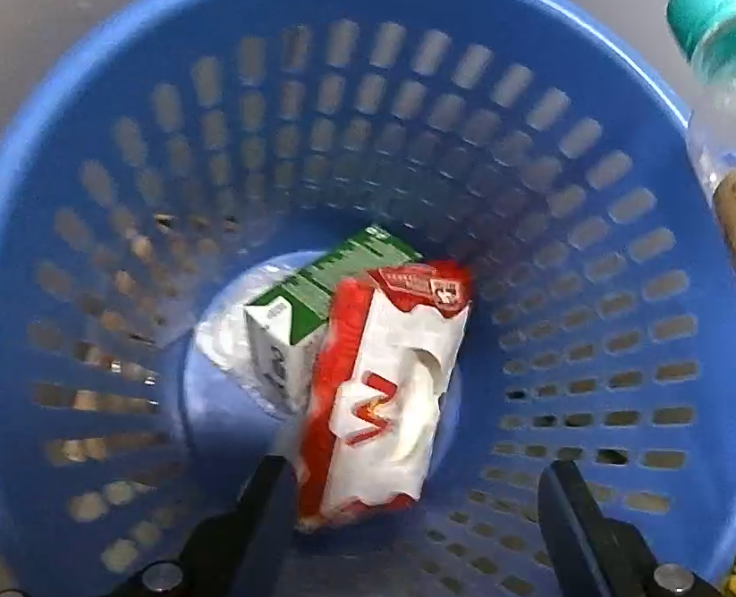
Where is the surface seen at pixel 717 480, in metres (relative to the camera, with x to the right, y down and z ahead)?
(0.118, 0.061, 0.153)

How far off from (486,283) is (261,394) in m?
0.145

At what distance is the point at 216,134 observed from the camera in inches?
8.27

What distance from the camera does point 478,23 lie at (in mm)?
180

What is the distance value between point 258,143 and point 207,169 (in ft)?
0.084

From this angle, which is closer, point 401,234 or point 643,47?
point 643,47

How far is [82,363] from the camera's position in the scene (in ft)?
0.581

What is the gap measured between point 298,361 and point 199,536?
18.9cm

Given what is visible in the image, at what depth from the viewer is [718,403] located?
0.546ft

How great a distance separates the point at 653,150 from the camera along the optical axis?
0.598 ft

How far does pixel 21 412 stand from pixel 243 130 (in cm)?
14.3

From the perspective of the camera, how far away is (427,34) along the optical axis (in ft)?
0.624

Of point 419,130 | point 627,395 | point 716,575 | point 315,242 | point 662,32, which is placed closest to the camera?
point 716,575

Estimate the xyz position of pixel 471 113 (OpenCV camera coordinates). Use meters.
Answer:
(0.044, -0.081, 0.227)

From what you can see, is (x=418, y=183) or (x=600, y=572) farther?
(x=418, y=183)

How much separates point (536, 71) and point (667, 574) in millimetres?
181

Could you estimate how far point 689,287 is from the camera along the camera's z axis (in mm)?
186

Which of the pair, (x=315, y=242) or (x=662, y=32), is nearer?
(x=662, y=32)

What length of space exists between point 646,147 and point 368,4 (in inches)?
4.52

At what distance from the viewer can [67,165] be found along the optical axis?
144 mm

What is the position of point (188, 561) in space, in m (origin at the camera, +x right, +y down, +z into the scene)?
(-0.030, 0.042, 0.079)

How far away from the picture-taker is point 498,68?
7.83 inches

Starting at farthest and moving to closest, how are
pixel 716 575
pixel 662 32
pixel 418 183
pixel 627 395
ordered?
1. pixel 418 183
2. pixel 627 395
3. pixel 662 32
4. pixel 716 575
